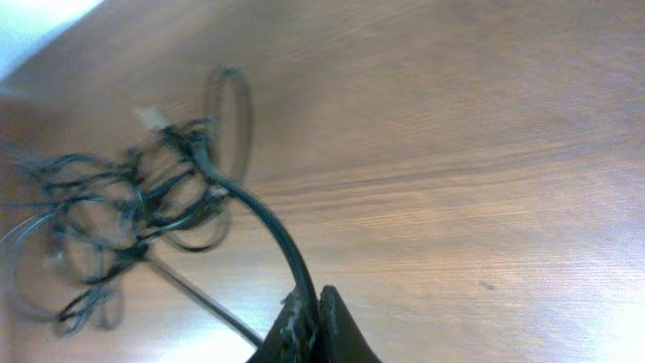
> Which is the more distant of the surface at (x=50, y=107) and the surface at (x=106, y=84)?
The surface at (x=50, y=107).
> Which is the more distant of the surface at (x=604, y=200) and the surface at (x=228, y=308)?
The surface at (x=228, y=308).
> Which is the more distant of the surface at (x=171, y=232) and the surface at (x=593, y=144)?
The surface at (x=171, y=232).
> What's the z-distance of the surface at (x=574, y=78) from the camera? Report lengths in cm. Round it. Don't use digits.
Twenty-five centimetres.
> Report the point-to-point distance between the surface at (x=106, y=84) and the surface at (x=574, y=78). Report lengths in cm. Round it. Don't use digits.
Sixty-six centimetres.
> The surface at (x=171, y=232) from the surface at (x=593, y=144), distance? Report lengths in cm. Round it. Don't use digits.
Forty-nine centimetres.
